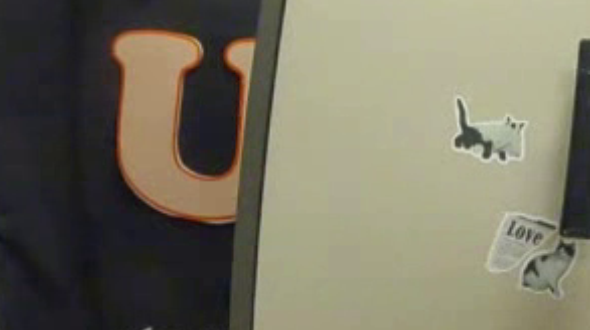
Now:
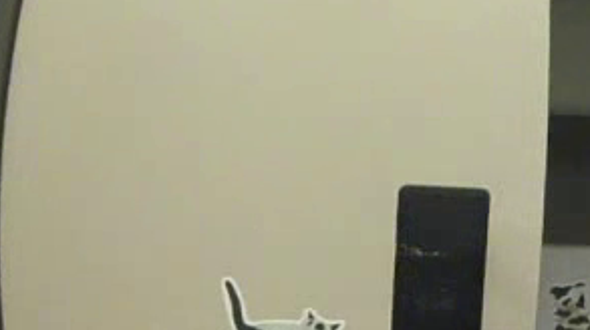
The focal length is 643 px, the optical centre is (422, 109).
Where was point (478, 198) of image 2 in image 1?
out of view
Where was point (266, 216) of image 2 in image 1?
[485, 61]
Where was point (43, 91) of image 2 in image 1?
out of view
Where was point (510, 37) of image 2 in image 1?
out of view
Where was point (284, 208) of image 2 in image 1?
[496, 56]
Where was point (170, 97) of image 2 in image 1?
out of view
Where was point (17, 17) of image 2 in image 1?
out of view
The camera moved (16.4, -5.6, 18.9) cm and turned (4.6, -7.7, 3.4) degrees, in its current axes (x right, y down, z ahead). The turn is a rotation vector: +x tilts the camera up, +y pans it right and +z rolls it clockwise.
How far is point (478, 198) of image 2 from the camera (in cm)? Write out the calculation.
In image 1: out of view, so can't triangulate
Depth by eye ≈ 20.2 cm
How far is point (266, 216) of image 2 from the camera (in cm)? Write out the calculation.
In image 1: (485, 61)
Lens distortion: too large to triangulate
Depth by eye ≈ 24.7 cm
